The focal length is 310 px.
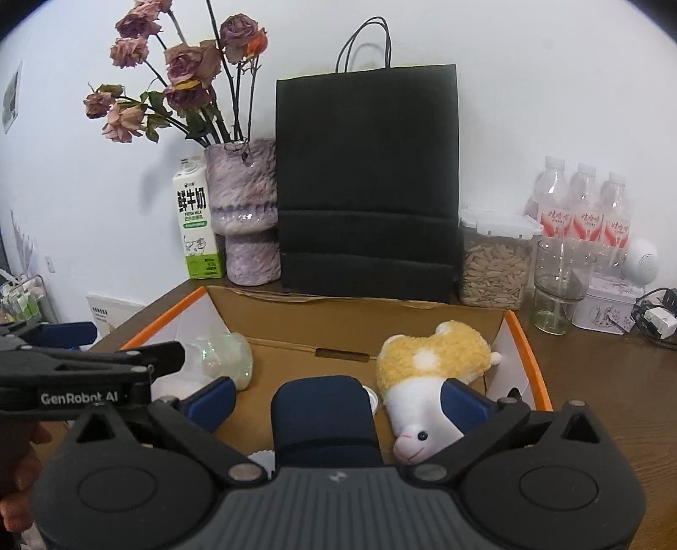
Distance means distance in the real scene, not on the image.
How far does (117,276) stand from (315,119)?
84.2 centimetres

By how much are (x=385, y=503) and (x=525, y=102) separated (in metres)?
0.540

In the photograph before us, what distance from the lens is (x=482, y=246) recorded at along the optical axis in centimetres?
38.0

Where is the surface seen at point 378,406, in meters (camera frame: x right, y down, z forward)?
(0.033, 0.086, 0.258)

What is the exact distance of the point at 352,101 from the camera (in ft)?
1.138

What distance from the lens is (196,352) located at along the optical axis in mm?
256

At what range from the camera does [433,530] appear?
1.57 inches

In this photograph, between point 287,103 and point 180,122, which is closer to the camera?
point 287,103

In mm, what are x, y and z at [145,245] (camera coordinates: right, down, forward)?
(-529, -164, 729)

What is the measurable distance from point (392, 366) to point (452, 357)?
49 mm

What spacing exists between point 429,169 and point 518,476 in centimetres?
37.1

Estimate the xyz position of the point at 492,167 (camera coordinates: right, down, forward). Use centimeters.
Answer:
(24.0, -21.8, 42.0)

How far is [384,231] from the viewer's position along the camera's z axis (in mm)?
410

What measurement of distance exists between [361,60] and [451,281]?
38.4 centimetres

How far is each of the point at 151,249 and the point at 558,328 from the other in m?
0.902

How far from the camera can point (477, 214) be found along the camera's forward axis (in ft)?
1.326

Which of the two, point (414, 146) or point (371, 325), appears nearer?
point (371, 325)

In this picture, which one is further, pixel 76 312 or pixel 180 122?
pixel 76 312

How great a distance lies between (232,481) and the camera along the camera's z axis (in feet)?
0.171

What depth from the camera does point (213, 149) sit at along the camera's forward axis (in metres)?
0.410

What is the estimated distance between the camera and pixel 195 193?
0.493 m

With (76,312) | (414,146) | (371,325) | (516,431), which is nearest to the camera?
(516,431)

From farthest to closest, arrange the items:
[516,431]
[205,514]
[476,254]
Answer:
1. [476,254]
2. [516,431]
3. [205,514]
